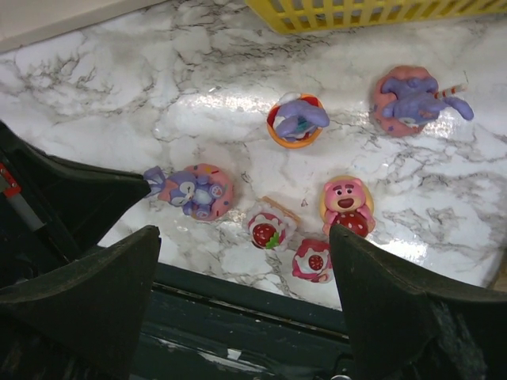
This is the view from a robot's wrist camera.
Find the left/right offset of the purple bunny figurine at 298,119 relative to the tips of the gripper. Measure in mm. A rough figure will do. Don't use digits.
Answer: right: forty millimetres
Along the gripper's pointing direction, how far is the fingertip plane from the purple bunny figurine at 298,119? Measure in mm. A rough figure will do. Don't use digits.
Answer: one hundred eighteen millimetres
